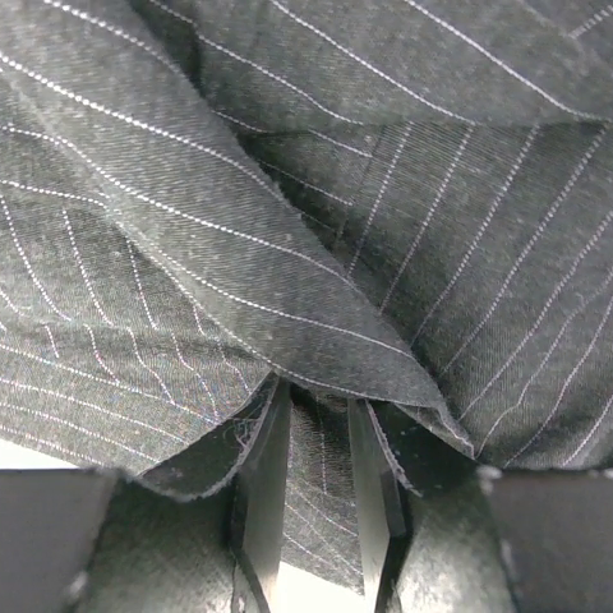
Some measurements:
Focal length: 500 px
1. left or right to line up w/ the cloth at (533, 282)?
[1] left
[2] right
[2] right
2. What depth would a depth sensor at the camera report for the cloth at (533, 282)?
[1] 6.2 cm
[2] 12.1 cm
[2] 12.1 cm
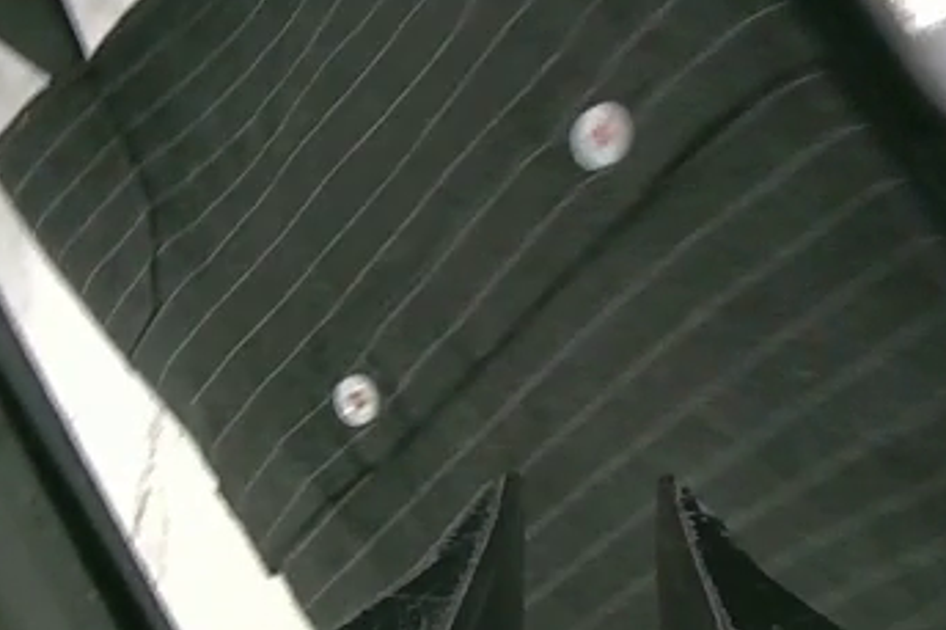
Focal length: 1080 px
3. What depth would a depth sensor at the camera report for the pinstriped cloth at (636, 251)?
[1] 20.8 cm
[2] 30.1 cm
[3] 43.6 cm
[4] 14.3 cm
[1] 20.8 cm
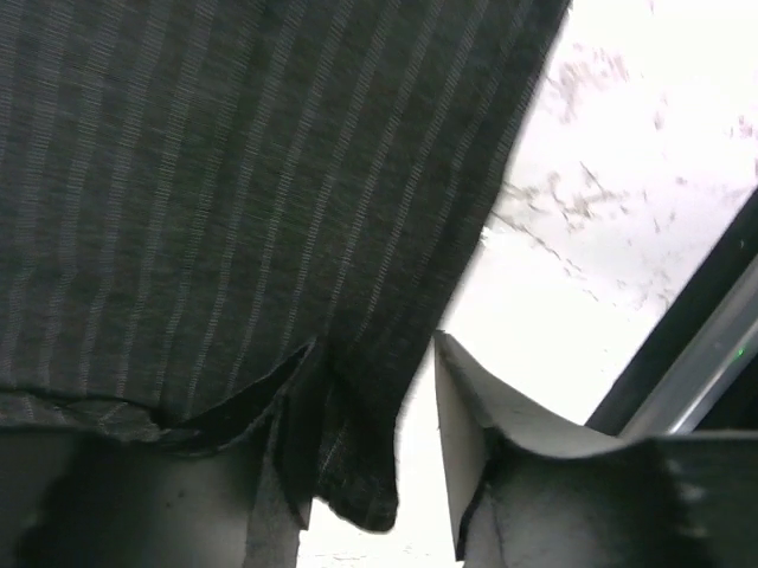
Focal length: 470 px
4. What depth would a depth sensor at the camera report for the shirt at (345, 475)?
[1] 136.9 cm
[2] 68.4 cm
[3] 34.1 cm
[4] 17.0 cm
[4] 17.0 cm
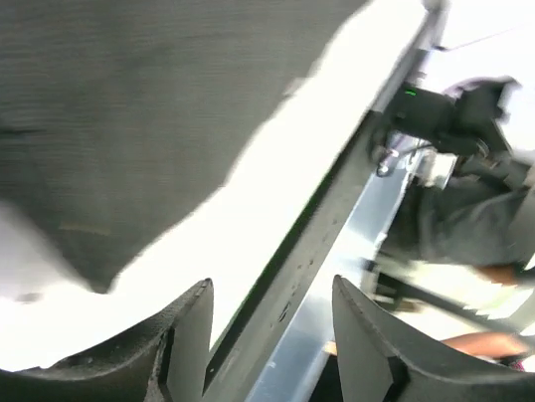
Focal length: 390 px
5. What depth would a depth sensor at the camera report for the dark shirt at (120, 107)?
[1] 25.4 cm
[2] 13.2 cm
[2] 13.2 cm
